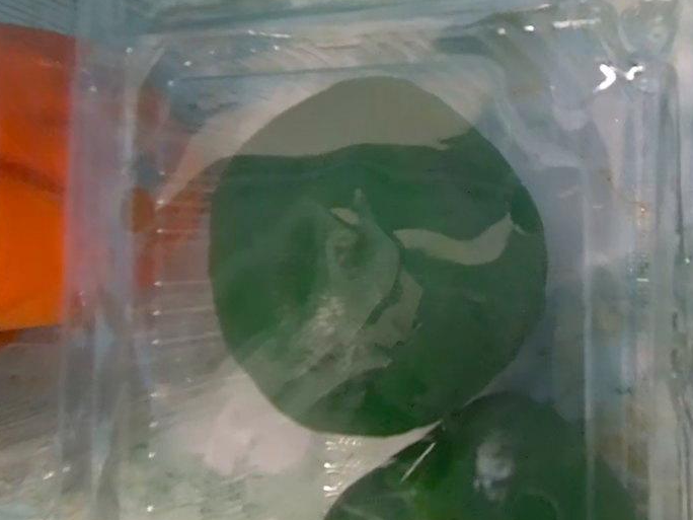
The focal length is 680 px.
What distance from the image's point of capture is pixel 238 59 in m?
0.23

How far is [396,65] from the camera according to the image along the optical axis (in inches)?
7.85

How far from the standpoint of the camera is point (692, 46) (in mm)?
155

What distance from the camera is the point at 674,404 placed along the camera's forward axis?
0.523 feet

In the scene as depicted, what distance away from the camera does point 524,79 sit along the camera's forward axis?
17.9 cm

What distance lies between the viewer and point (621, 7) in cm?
16.5

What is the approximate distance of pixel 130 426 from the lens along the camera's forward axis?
0.806 feet
